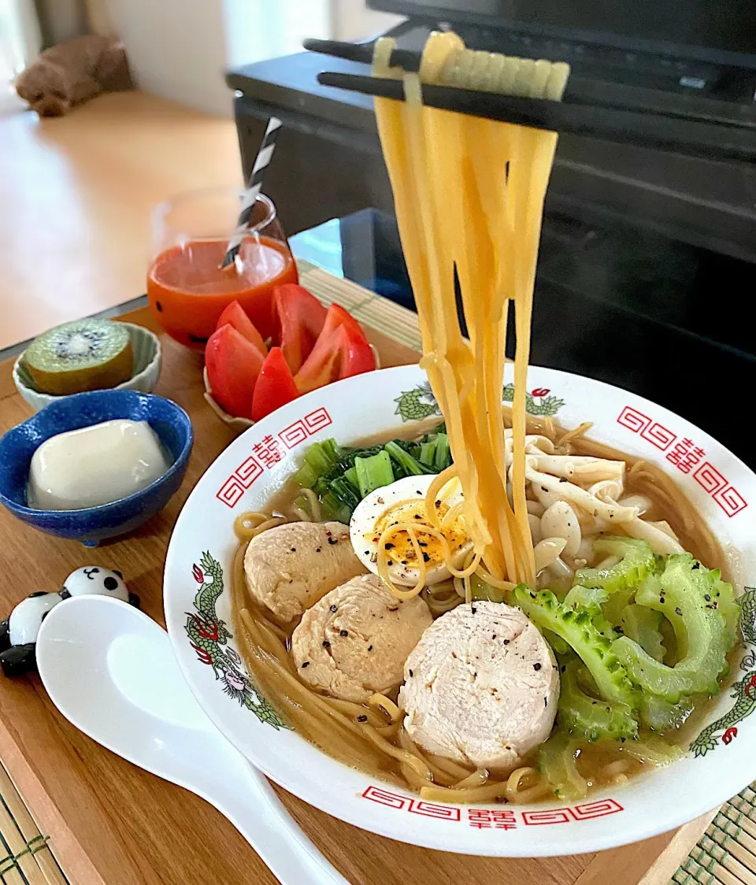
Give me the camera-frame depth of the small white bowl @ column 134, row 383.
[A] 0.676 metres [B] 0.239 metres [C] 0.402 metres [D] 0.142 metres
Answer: A
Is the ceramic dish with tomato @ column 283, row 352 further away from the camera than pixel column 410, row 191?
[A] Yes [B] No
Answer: A
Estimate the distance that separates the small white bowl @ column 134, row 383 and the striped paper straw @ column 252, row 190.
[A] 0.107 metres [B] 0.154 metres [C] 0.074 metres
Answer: B
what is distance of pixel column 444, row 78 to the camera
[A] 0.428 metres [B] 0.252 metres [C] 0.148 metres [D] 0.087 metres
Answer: A
